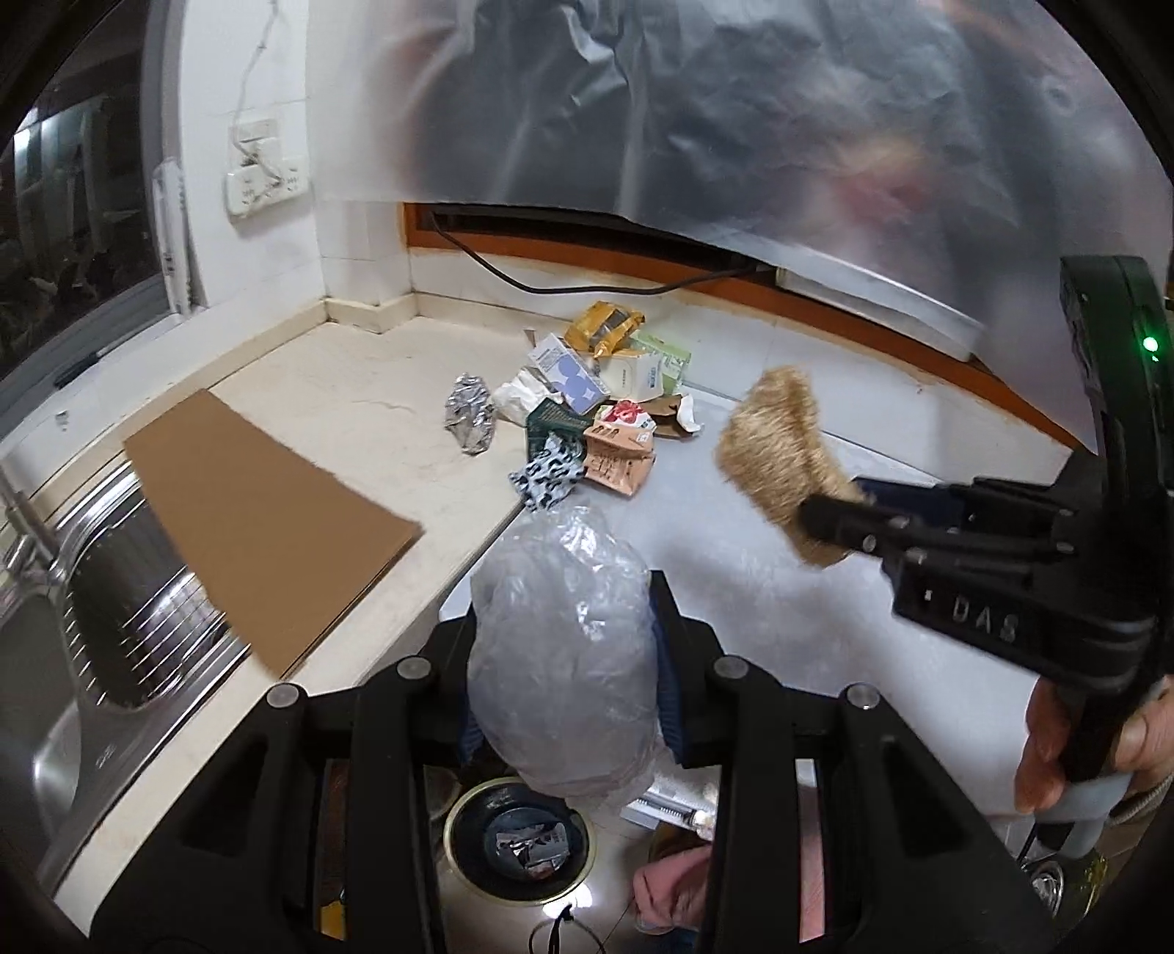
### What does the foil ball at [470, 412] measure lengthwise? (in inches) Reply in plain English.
End to end, the foil ball at [470, 412] spans about 2.9in.

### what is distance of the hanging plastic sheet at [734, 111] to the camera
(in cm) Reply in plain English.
The hanging plastic sheet at [734, 111] is at a depth of 30.0cm.

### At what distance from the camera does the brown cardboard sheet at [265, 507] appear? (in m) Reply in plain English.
Relative to the camera, the brown cardboard sheet at [265, 507] sits at a depth of 0.334m.

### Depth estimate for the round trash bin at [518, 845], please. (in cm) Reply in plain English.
Relative to the camera, the round trash bin at [518, 845] sits at a depth of 56.1cm.

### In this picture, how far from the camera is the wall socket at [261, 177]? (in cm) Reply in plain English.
The wall socket at [261, 177] sits 44.6cm from the camera.

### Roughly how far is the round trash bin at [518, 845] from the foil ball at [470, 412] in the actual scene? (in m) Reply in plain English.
The 3D distance between the round trash bin at [518, 845] and the foil ball at [470, 412] comes to 0.726m.

